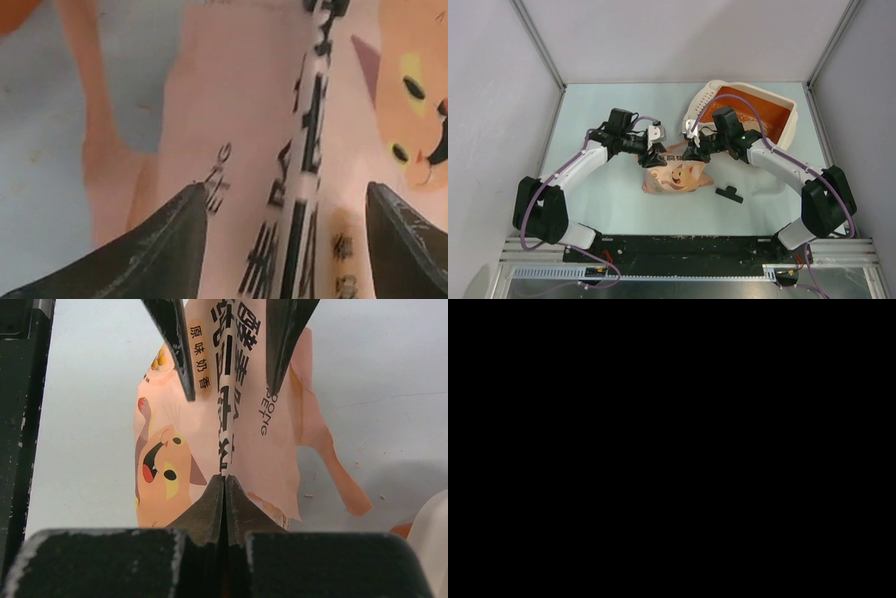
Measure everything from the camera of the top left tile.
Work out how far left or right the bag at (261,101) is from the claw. left by 0.008 m
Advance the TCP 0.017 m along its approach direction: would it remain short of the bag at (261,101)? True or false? true
